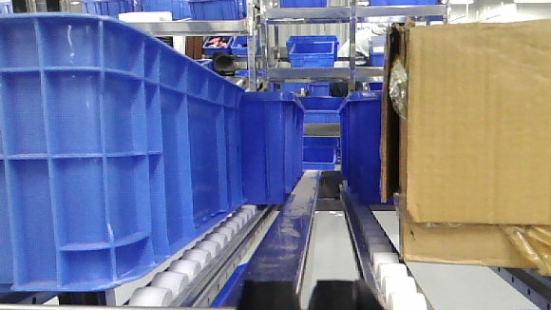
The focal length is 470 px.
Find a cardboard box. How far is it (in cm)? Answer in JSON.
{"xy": [494, 126], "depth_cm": 35.6}
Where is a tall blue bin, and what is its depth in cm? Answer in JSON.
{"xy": [114, 155], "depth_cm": 28.1}
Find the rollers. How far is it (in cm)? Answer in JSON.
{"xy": [389, 279], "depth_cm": 35.0}
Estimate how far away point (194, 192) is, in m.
0.427
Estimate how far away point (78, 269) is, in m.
0.278
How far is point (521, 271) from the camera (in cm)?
41.6
